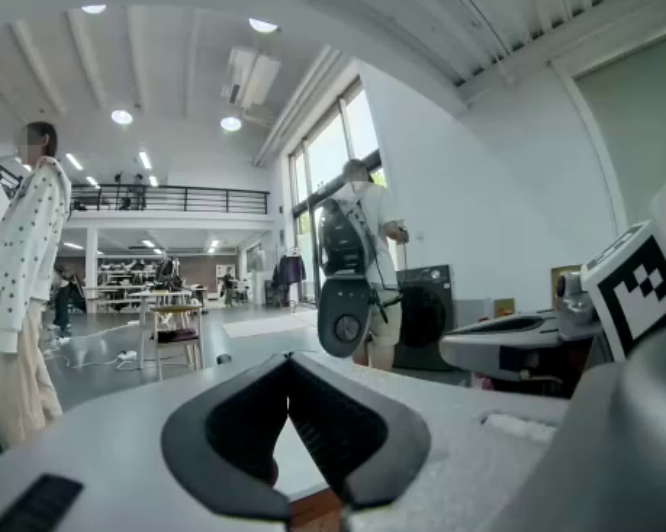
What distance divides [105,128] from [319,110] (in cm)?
591.1

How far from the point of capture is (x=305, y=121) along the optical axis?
4310mm

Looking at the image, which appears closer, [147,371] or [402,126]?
[147,371]

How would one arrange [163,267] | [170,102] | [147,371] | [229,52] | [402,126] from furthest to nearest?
[170,102] → [229,52] → [402,126] → [163,267] → [147,371]

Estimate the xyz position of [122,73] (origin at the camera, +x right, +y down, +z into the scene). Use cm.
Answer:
(-463.2, -444.9, 244.6)

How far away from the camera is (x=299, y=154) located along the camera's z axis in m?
5.33

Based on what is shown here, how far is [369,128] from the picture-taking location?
3.35 metres

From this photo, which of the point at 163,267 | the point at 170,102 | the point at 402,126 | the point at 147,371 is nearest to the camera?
the point at 147,371

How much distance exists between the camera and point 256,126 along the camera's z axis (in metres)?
5.35

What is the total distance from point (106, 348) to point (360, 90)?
18.714 ft

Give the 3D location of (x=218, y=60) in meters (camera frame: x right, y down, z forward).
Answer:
(-2.249, -4.413, 3.087)

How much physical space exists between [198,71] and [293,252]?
16.057 feet

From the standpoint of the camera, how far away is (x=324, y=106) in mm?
3980

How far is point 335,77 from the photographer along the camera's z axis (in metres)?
3.29

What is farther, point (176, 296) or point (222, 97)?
point (222, 97)

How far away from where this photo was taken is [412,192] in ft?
8.40

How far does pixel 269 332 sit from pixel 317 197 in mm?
3028

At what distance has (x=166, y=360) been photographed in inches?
71.58

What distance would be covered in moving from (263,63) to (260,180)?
3432mm

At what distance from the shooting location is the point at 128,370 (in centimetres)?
143.4

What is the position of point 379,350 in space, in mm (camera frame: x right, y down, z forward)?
(291, 514, 1338)

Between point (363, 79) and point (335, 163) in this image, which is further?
point (335, 163)

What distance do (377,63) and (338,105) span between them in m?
3.08
